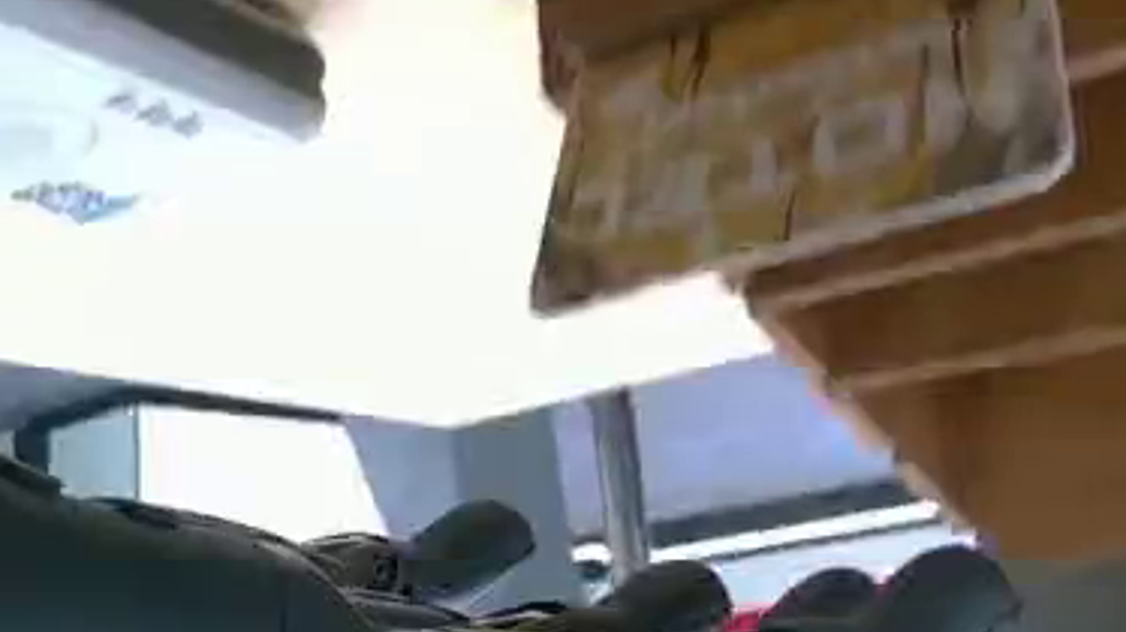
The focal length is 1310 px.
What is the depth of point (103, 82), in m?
0.25
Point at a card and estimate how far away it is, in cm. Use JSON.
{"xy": [802, 115], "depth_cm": 12.8}
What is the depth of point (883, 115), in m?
0.12
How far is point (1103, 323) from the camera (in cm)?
19.3
